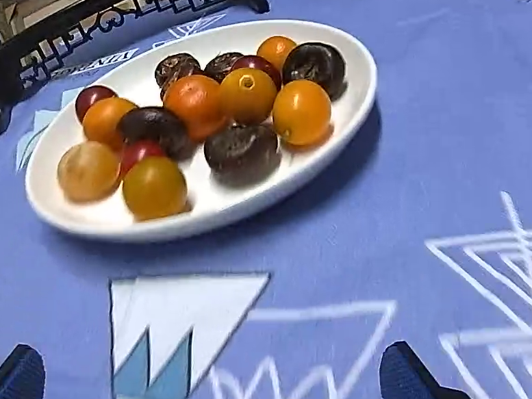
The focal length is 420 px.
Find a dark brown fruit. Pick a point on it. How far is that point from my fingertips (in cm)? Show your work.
Where the fingertips would meet: at (217, 345), depth ≈ 12.9 cm
Dark brown fruit: at (243, 154), depth ≈ 22.8 cm
Ahead = object depth - fingertip depth = 22.8 - 12.9 = 9.9 cm
Right of the fingertips ≈ 1.5 cm
Down from the fingertips ≈ -7.8 cm
Total distance = √(ahead² + right² + down²) = √(9.9² + 1.5² + (-7.8)²) = 12.7 cm
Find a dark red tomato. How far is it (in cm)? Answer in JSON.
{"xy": [91, 92], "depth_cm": 32.5}
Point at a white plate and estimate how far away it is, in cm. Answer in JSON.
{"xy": [48, 203], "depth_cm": 26.1}
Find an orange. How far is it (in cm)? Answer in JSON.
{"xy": [194, 95], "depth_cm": 26.6}
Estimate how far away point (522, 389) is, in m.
0.12
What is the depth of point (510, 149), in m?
0.20
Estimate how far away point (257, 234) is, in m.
0.22
